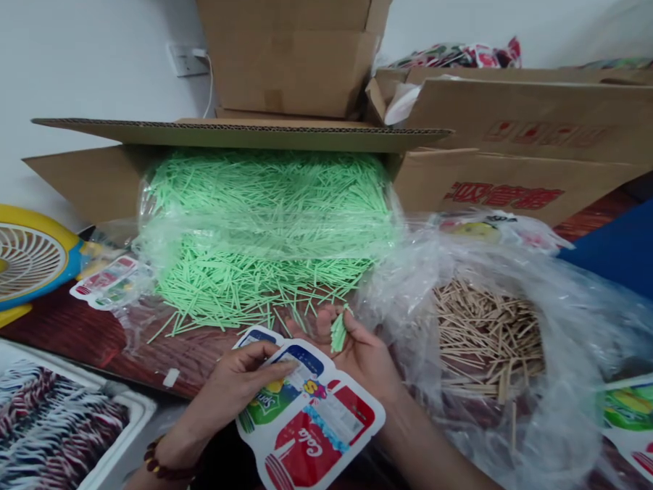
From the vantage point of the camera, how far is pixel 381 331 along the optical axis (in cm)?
40.5

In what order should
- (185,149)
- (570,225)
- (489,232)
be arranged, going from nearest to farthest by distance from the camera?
(185,149), (489,232), (570,225)

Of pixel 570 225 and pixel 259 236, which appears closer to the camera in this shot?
pixel 259 236

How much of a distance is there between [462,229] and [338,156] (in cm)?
37.4

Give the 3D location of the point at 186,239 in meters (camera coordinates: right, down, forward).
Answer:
(-0.300, -0.016, 0.449)

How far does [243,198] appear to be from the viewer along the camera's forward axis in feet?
1.489

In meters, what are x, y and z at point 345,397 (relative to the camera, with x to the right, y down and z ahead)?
(0.018, 0.200, 0.227)

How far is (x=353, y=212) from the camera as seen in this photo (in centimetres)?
45.8

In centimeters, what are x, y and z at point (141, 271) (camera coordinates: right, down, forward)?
(-39.1, 7.4, 42.7)

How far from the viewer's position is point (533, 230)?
59.7cm

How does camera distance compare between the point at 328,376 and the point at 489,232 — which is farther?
the point at 489,232

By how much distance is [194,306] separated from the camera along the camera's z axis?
40.0cm

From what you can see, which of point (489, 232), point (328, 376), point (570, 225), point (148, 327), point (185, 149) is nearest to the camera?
point (328, 376)

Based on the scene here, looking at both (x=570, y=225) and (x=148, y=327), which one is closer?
(x=148, y=327)

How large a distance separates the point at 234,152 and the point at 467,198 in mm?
591

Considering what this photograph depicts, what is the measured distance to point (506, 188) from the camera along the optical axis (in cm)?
60.2

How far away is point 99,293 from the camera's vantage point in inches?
15.51

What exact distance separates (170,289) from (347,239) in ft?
1.237

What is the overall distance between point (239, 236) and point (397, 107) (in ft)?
1.529

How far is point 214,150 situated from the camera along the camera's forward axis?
0.484m

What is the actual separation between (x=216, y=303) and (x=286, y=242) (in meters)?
0.209

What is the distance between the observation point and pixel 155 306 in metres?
0.381

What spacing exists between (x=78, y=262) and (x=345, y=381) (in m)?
0.572
